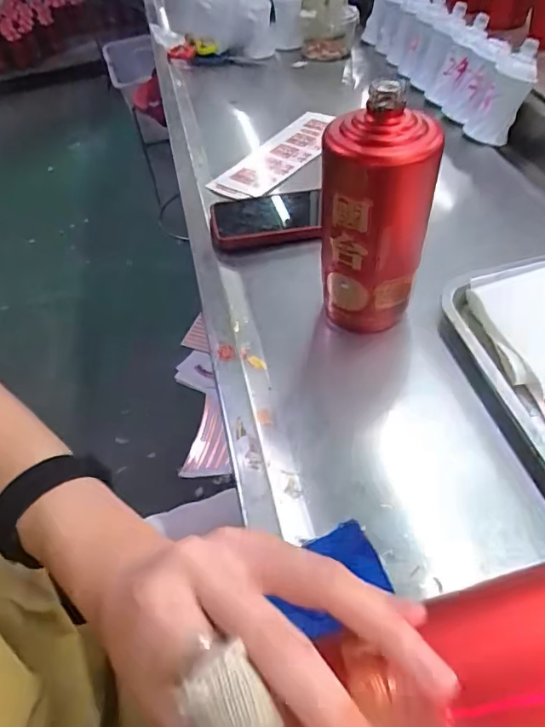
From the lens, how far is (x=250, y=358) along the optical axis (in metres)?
0.44

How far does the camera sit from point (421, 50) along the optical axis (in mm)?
902

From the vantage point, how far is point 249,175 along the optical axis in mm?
650

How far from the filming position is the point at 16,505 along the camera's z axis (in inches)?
11.37

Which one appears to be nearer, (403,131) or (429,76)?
(403,131)

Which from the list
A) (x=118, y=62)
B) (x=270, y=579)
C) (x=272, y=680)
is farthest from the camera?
(x=118, y=62)

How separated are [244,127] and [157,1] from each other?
0.63 m

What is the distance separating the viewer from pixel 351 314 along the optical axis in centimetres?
45.1

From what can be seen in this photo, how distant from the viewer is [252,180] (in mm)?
653

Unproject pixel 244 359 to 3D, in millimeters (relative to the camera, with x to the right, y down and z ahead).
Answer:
(-24, -4, 445)

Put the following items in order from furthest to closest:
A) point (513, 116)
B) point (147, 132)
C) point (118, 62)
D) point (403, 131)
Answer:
point (118, 62) > point (147, 132) > point (513, 116) > point (403, 131)

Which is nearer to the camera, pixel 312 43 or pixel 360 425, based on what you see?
pixel 360 425

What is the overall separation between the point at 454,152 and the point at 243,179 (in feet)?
1.11

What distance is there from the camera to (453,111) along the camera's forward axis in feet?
2.59

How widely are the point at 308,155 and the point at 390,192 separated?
1.255 feet

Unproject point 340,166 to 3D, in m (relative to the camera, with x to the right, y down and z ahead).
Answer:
(0.047, -0.138, 0.355)

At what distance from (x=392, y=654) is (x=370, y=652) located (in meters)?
0.02

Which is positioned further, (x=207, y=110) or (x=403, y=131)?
(x=207, y=110)

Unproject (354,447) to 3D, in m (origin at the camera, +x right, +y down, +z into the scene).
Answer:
(0.092, 0.093, 0.578)

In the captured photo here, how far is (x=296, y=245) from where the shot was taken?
1.790 feet

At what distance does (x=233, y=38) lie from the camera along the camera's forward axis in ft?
3.26

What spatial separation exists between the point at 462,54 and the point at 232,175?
407 millimetres

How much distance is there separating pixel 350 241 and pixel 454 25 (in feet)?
2.20
